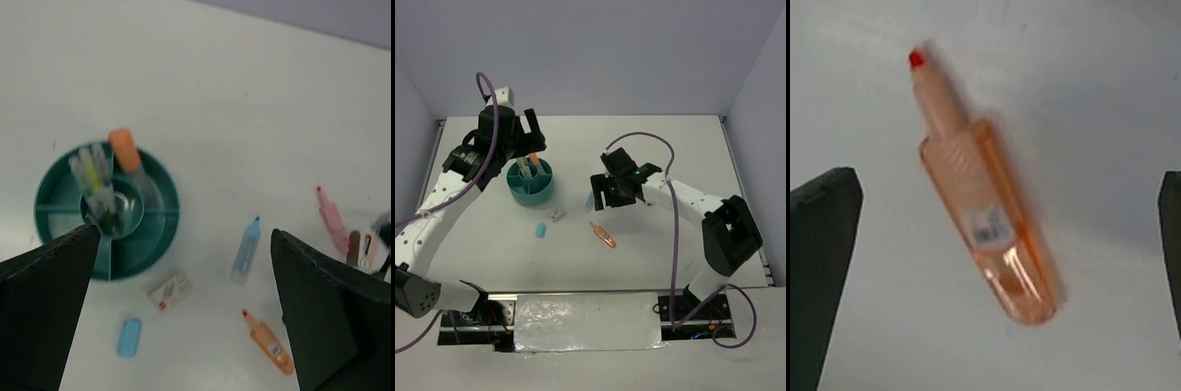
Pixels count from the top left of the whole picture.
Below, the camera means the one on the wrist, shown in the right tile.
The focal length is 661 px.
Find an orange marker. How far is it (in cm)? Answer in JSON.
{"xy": [983, 209], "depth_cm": 23.1}
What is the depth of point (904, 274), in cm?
26.8
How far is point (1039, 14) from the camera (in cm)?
21.2
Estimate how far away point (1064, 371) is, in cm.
26.9
